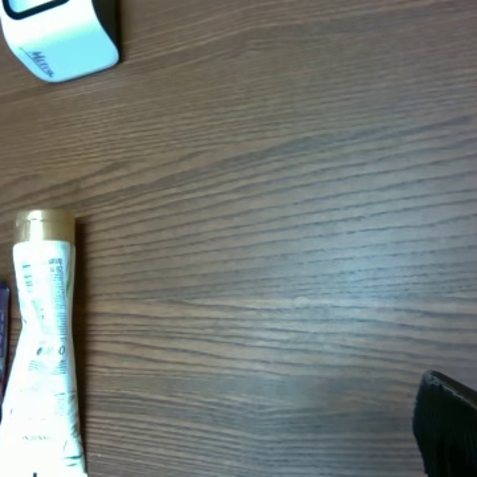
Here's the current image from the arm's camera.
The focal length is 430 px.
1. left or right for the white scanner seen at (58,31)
left
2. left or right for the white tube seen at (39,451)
left
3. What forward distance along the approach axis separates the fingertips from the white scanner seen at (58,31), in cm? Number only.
31.8
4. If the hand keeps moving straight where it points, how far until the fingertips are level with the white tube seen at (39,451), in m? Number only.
0.144
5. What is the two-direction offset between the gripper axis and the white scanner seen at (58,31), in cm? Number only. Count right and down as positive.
[-12.2, -7.9]
